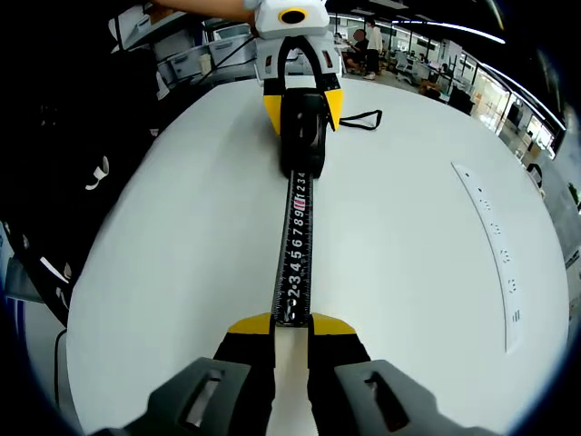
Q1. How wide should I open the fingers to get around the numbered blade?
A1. 2.4 cm

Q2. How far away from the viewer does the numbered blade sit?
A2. 12.0 cm

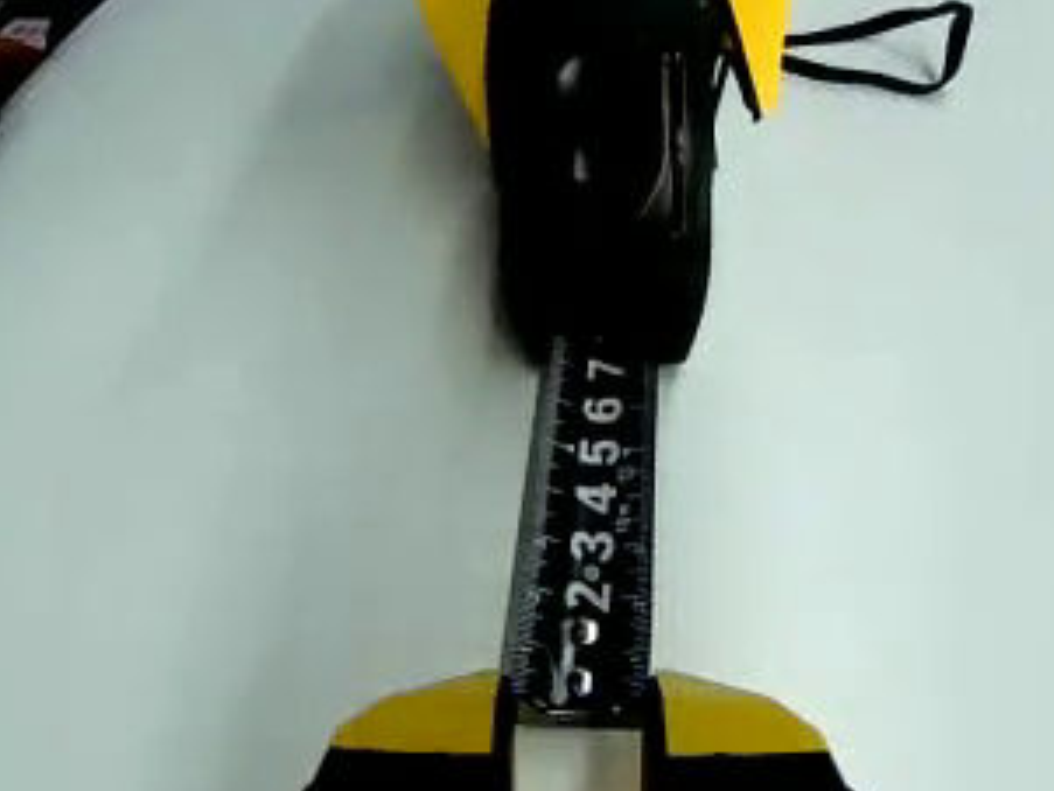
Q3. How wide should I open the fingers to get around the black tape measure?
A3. 2.4 cm

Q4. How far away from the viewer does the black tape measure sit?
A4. 12.2 cm

